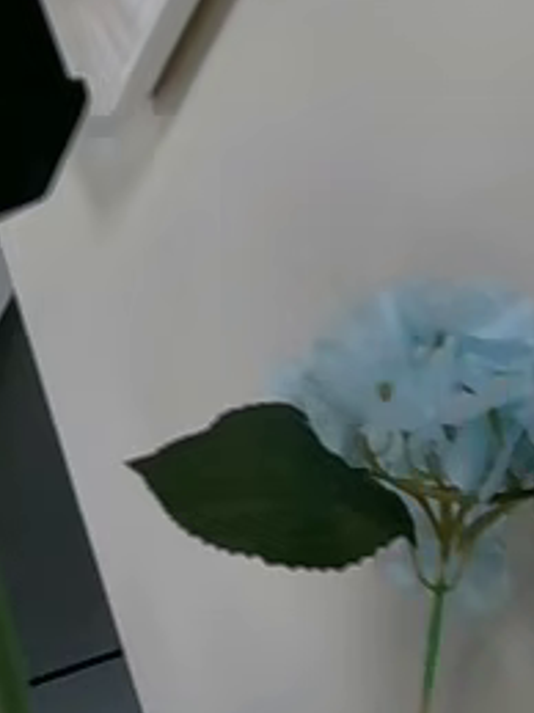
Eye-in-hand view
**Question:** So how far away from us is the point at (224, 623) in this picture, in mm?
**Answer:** 588 mm

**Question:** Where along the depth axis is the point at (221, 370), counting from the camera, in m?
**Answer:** 0.65 m

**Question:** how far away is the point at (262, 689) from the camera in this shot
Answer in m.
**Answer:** 0.55 m

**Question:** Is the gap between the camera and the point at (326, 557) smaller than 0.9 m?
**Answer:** yes

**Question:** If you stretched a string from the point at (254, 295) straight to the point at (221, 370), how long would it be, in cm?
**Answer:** 5 cm

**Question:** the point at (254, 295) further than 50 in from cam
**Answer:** no

